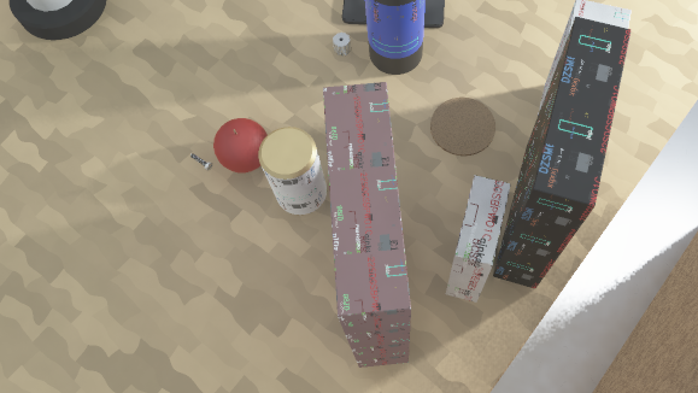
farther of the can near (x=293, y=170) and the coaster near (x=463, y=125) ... The coaster
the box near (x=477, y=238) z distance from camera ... 66.8 cm
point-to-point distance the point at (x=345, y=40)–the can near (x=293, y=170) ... 26.7 cm
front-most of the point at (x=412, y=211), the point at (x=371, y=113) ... The point at (x=371, y=113)
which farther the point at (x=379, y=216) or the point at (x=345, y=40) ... The point at (x=345, y=40)
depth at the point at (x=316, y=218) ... 86.0 cm
